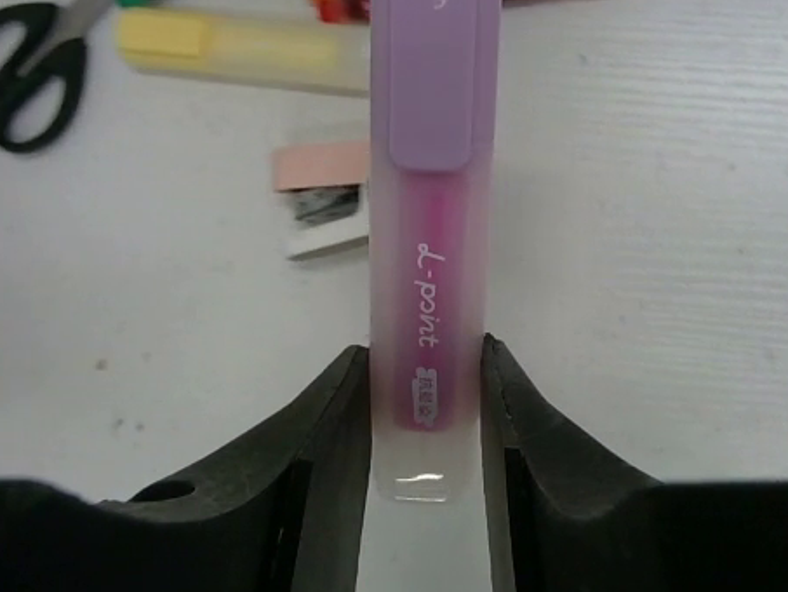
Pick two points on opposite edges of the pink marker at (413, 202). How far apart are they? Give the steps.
Real size ≈ 2.2 cm
Opposite edges: (371, 202), (488, 204)
Apparent size = √((488 - 371)² + (204 - 202)²) = 117 px
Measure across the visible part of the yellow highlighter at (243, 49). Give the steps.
Real size ≈ 2.5 cm
Opposite edges: (240, 80), (247, 16)
Apparent size = √((247 - 240)² + (80 - 16)²) = 64 px
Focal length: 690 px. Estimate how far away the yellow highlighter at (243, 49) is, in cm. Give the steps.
Depth = focal length · real size / apparent size = 690 · 2.5 / 64 = 27.0 cm
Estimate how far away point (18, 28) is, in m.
0.308
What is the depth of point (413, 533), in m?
0.269
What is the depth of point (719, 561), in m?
0.031
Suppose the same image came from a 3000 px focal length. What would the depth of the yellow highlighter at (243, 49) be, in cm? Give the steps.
Depth = focal length · real size / apparent size = 3000 · 2.5 / 64 = 117.2 cm
